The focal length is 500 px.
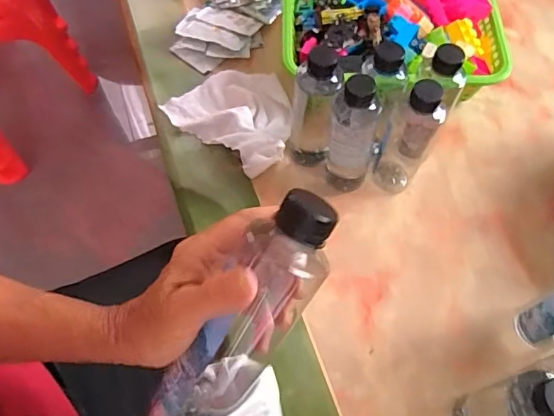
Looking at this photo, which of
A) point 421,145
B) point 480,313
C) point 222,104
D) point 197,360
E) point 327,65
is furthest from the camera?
point 222,104

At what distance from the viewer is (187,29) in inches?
29.41

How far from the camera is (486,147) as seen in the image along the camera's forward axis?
2.226 ft

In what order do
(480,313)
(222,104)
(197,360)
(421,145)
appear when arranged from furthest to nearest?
(222,104), (421,145), (480,313), (197,360)

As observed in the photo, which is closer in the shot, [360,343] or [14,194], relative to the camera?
[360,343]

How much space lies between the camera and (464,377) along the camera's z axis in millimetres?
537

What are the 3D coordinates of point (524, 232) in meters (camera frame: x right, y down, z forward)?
(0.308, 0.031, 0.616)

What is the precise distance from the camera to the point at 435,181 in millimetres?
656

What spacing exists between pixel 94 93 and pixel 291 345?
1.03 metres

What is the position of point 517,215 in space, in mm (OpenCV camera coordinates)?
(306, 10, 629)

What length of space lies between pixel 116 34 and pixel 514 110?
1368mm

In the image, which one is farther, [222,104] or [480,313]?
[222,104]

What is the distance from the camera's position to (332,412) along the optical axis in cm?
51.6

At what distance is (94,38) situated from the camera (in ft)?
5.36

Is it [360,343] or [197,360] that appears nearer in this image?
[197,360]

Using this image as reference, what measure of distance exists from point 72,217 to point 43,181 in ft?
0.45

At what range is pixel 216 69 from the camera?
732 millimetres

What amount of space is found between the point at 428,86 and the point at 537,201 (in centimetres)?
25.8

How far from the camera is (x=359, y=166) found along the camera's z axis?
2.057 ft

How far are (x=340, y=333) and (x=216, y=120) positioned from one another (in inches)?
12.57

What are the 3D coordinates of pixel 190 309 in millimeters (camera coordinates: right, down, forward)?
(-48, 56, 274)

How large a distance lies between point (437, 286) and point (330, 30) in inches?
14.13

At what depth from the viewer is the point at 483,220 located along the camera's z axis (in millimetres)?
628
